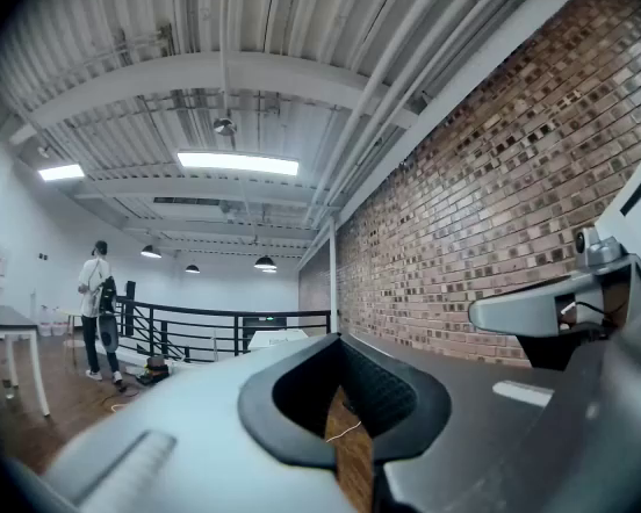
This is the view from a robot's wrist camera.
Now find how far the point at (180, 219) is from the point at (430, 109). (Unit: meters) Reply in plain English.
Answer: About 5.34 m.
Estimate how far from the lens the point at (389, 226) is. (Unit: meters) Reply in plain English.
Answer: Somewhere near 1.58 m.
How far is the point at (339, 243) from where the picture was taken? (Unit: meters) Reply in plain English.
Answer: Depth: 2.98 m.
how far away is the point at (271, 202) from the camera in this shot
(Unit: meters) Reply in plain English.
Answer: It's 2.73 m away.
